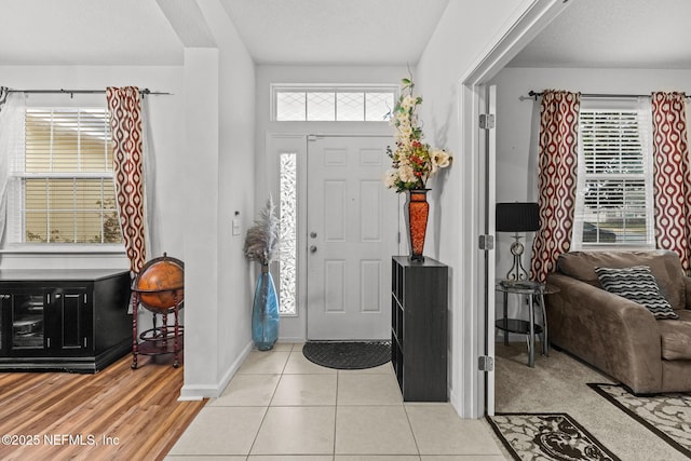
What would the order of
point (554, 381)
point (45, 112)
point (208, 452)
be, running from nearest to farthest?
point (208, 452)
point (554, 381)
point (45, 112)

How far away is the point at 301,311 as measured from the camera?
152 inches

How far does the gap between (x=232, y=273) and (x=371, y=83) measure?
7.80 ft

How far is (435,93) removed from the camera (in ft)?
10.1

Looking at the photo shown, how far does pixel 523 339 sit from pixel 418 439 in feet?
7.37

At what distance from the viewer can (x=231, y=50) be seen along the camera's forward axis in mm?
2996

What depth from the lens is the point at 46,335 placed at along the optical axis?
3166mm

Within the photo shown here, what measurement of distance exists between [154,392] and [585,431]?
2917 mm

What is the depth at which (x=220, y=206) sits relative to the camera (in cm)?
278

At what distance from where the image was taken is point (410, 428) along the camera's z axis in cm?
227

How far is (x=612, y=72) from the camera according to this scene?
3.88m

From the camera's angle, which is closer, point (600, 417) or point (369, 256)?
point (600, 417)

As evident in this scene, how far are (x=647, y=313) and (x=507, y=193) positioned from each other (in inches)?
63.3

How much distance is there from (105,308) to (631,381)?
14.0 feet

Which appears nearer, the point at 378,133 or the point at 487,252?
the point at 487,252

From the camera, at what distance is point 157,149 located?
3.77 m

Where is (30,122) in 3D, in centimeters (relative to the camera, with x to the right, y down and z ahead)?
(-323, -111, 380)

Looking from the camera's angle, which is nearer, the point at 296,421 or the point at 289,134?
the point at 296,421

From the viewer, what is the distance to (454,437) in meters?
2.16

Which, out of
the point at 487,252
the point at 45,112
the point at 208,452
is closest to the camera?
the point at 208,452

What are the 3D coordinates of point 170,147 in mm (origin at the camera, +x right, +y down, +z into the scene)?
(-1786, -846, 3775)

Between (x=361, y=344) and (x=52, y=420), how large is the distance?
2471 mm

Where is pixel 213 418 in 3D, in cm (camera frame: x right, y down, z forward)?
(-85, 120, 238)
